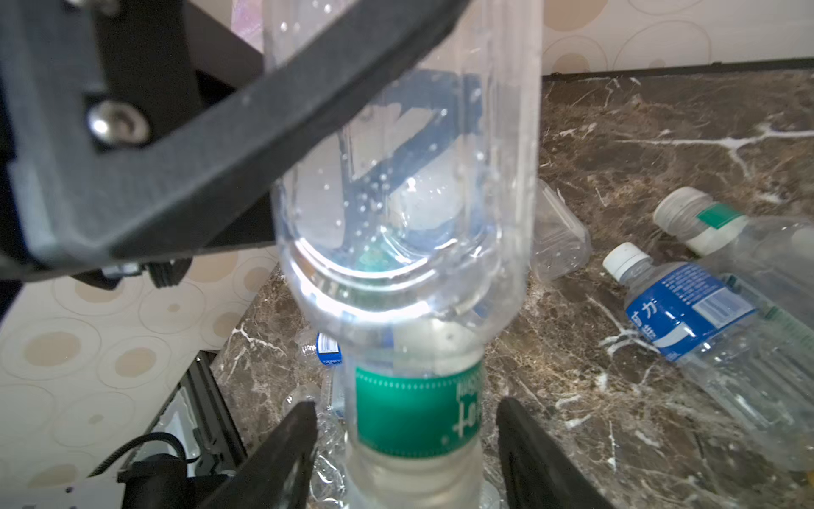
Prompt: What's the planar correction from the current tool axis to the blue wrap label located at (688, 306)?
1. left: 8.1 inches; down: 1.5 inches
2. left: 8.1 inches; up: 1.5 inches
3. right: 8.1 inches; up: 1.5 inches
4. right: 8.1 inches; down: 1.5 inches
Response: 4.

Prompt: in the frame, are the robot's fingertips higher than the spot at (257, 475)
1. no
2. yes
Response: 2.

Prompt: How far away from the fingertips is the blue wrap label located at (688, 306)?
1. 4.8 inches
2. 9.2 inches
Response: 2.

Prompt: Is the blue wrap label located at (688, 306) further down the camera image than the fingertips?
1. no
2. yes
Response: 1.

